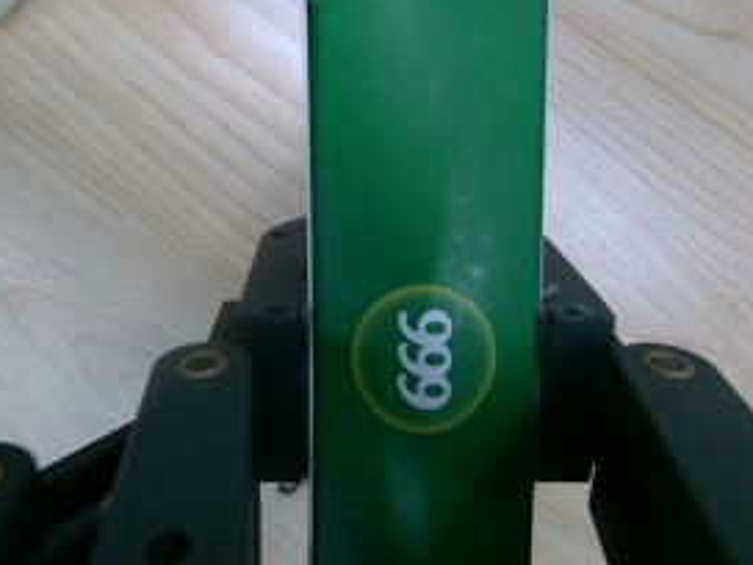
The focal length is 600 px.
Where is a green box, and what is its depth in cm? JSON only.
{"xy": [427, 15], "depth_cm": 7.2}
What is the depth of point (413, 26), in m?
0.072
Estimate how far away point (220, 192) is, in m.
0.210
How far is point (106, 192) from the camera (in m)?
0.209
